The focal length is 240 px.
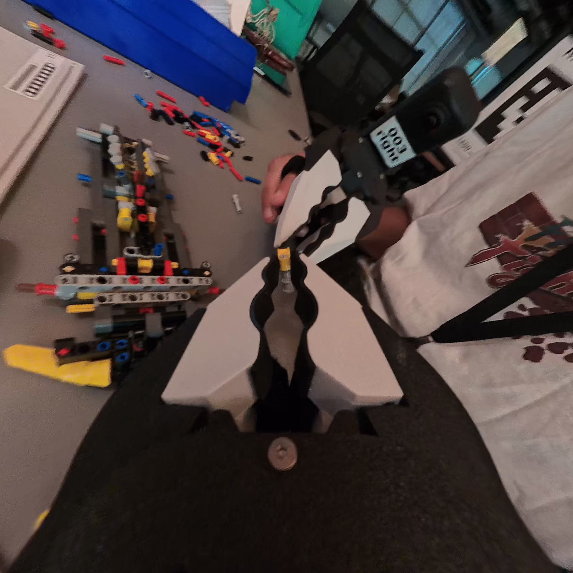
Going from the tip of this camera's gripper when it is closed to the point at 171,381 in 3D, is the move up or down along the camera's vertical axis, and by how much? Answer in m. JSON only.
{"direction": "down", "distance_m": 0.041}

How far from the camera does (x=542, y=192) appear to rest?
0.815ft

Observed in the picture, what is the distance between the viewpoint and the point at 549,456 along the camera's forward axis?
17.7cm

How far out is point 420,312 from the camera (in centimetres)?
28.2

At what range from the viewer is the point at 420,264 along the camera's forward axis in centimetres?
31.9

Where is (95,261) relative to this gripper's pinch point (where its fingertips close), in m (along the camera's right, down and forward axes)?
(-0.133, -0.003, 0.015)

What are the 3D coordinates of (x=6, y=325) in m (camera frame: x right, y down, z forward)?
(-0.152, 0.021, 0.131)

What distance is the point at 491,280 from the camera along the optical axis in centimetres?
25.2

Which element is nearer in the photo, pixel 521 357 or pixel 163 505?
pixel 163 505

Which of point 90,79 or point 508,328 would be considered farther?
point 90,79

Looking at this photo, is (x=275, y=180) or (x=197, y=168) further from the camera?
(x=197, y=168)

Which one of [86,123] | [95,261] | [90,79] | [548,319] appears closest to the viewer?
[95,261]

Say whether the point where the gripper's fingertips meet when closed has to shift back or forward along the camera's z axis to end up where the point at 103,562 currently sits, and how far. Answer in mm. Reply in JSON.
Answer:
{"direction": "back", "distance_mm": 115}

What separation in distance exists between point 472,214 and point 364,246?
0.15m

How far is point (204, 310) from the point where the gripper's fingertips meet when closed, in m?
0.07

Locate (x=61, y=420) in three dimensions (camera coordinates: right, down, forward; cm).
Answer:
(-11.6, 6.9, 12.4)

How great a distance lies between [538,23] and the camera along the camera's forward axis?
12.725 ft

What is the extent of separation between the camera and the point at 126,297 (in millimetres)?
154

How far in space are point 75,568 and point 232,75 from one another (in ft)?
1.65

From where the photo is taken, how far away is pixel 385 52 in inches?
39.22

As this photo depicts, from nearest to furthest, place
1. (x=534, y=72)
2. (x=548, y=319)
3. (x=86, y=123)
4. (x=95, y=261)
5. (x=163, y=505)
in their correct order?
(x=163, y=505), (x=95, y=261), (x=548, y=319), (x=86, y=123), (x=534, y=72)

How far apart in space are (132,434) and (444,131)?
0.834 ft

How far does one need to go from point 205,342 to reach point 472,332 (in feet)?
0.84

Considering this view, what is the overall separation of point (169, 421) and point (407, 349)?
0.237ft

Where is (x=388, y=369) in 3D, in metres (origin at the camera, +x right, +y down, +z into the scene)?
(0.031, 0.025, 0.072)

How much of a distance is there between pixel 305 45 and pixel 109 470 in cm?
599.9

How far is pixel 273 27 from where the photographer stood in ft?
3.18
